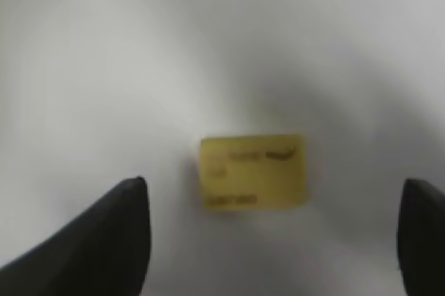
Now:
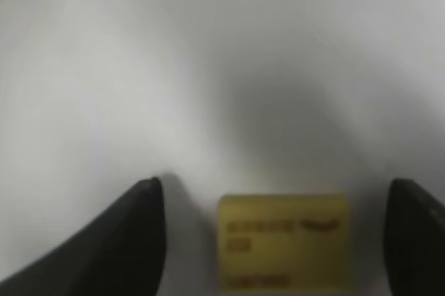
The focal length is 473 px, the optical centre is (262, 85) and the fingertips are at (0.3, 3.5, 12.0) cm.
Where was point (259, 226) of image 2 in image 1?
[231, 157]
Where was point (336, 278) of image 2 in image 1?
[293, 193]
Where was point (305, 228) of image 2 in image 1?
[268, 157]
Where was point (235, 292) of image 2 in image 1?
[214, 208]
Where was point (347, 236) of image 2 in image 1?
[302, 164]
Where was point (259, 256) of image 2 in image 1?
[232, 180]
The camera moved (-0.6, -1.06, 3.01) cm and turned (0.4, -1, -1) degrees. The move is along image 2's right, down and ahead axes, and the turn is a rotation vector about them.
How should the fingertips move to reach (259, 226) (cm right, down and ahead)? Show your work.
In image 1: (231, 157)
Lens distortion: small
With the camera's turn undone = (231, 157) rotated by (-0.4, 1, 1) degrees = (238, 160)
Disparity in y = 160 - 226 = -66 px
Pixels from centre = 160 - 85 = 75 px
Depth = (focal length * move down - pixels from centre * move ahead) / disparity = (473 * (-1.06) - 75 * 3.01) / (-66) = (-501.38 - 225.75) / (-66) = -727.13 / (-66) = 11.0 cm
Right of the camera = (x - centre x) * depth / focal length = (259 - 262) * 11.0 / 473 = -0.1 cm
Down from the camera = (y - centre y) * depth / focal length = (226 - 85) * 11.0 / 473 = 3.3 cm
Offset = (right, down, depth) - fingertips = (-0.1, 3.3, 11.0) - (0.3, 3.5, 12.0) = (-0.4, -0.2, -1.0) cm
Between the fingers? yes
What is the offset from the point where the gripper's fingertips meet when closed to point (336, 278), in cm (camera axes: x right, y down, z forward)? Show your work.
In image 1: (293, 193)
Lens distortion: small
With the camera's turn undone = (293, 193) rotated by (-0.4, 1, 1) degrees = (299, 197)
Disparity in y = 197 - 278 = -81 px
Pixels from centre = 197 - 85 = 112 px
Depth = (focal length * move down - pixels from centre * move ahead) / disparity = (473 * (-1.06) - 112 * 3.01) / (-81) = (-501.38 - 337.12) / (-81) = -838.5 / (-81) = 10.4 cm
Right of the camera = (x - centre x) * depth / focal length = (336 - 262) * 10.4 / 473 = 1.6 cm
Down from the camera = (y - centre y) * depth / focal length = (278 - 85) * 10.4 / 473 = 4.2 cm
Offset = (right, down, depth) - fingertips = (1.6, 4.2, 10.4) - (0.3, 3.5, 12.0) = (1.3, 0.7, -1.6) cm
Between the fingers? yes
